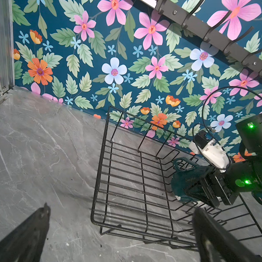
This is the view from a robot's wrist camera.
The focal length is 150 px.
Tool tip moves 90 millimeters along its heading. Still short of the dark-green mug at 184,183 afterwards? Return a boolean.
True
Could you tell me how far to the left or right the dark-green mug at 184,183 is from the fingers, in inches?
Right: 6.8 inches
